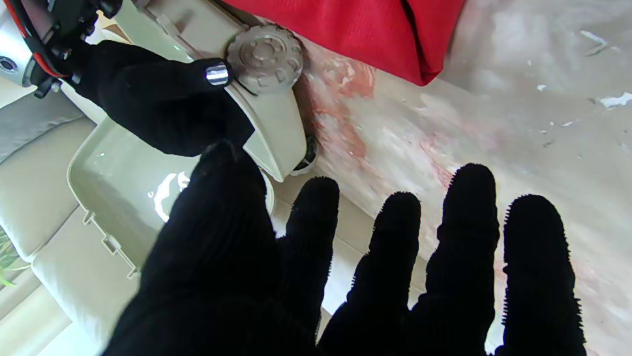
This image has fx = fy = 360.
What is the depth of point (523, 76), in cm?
15.4
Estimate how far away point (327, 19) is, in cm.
17.1
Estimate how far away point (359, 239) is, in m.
0.518
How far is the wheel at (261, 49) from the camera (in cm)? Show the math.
Real size ≈ 5.4 cm
Edge pixels: (251, 27), (280, 90)
Apparent size = sqrt((280 - 251)^2 + (90 - 27)^2) = 69 px
Depth = focal length * real size / apparent size = 360 * 5.4 / 69 = 28.2 cm
